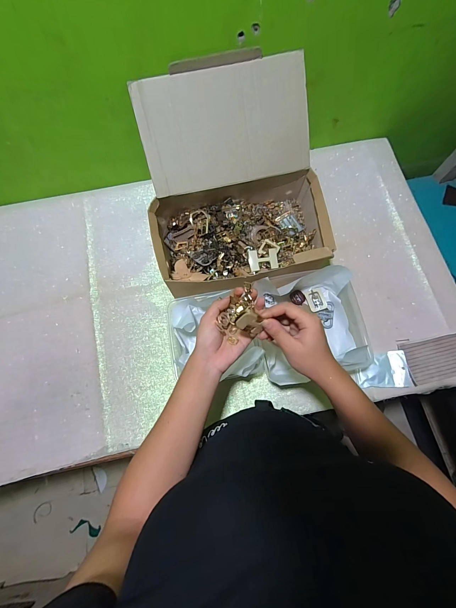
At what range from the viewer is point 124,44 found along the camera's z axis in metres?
0.447

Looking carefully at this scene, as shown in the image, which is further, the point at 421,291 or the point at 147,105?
the point at 421,291

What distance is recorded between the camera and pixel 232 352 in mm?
385

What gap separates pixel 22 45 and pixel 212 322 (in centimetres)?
49.3

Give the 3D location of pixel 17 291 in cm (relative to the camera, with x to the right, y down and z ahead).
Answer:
(-46.6, -2.9, 61.0)

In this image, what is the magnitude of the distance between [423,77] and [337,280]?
0.488 m

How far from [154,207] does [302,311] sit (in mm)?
378

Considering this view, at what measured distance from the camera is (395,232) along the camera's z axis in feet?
2.068

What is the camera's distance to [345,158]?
27.36 inches

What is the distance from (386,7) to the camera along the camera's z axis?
1.520ft

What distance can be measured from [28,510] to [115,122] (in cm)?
146.3

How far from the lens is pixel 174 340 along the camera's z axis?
20.33 inches

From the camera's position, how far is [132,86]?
47.8 centimetres

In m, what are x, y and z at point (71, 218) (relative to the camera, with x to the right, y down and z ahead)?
(-0.379, -0.207, 0.667)

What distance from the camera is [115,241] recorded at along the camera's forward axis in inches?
25.44

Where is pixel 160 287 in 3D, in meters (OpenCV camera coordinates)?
(-0.148, -0.036, 0.601)

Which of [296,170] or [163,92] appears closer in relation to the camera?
[163,92]

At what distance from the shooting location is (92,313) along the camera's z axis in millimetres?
590

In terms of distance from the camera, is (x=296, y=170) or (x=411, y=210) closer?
(x=296, y=170)

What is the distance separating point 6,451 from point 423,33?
109.5cm

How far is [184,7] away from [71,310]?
0.568 meters
